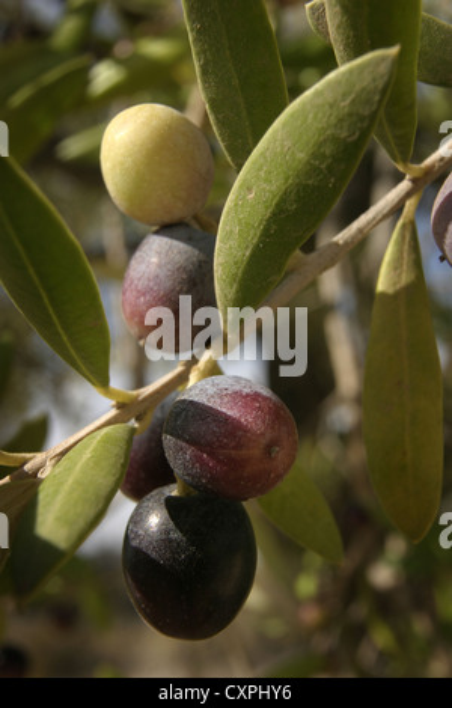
Q1. Estimate the actual length of the green leaf at (x=403, y=390). (in inches) Digits only.
A1. 1.9

Q2. What's the minimum gripper opening that fits around the green olive at (x=155, y=164) in inches? Digits only.
A2. 0.6

Q3. In the real world, how wide is the ripening olive at (x=189, y=562) in inches? Digits only.
A3. 0.7

Q4. Before I pick it up, is the green leaf at (x=403, y=390) wider than 1 inch? (yes/no)
A4. No.

Q5. How far does the camera sit from the green olive at (x=155, y=164) in inches? Digits only.
A5. 6.4

